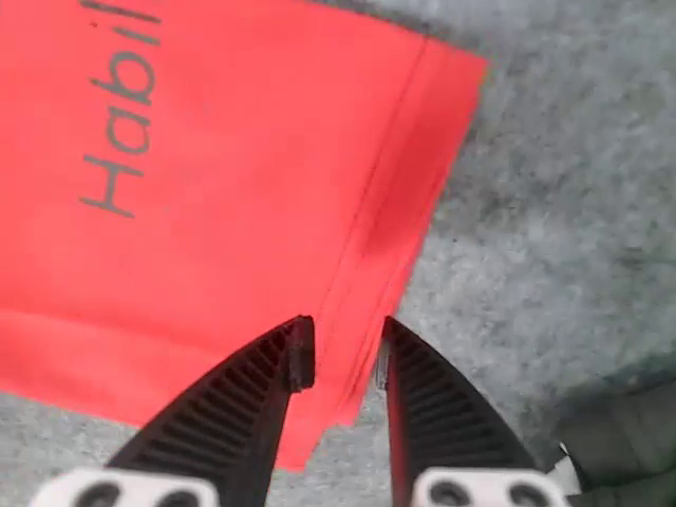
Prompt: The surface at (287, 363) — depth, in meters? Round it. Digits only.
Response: 0.12

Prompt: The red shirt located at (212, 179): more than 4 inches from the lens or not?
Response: yes

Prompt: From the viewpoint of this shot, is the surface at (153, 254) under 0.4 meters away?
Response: yes

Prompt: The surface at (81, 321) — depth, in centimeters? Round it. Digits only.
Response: 16

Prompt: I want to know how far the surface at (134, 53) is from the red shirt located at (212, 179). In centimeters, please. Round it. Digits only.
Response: 4

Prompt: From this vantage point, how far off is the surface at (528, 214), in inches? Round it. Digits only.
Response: 6

